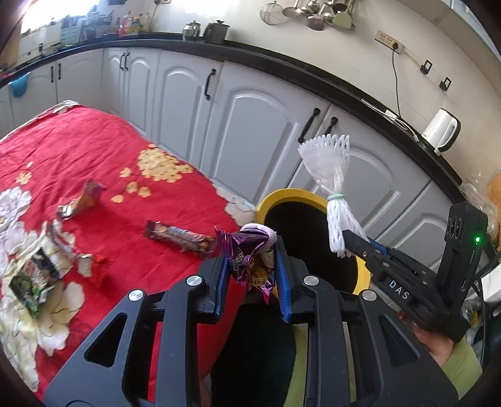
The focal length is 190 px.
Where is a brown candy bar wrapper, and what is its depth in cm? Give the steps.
Location: (178, 238)
Opposite edges: (177, 247), (182, 228)
Span in pixels = √((182 − 177)² + (247 − 228)²) = 20 px
True span ≈ 2.1 cm
Distance = focal length × true span / span in pixels = 190 × 2.1 / 20 = 19.9 cm
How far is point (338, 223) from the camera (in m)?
0.188
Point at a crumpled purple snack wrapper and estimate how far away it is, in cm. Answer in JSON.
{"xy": [246, 254], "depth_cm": 10.0}
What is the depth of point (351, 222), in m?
0.186
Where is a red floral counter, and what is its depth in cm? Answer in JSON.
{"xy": [94, 150], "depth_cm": 24.6}
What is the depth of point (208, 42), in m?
0.884
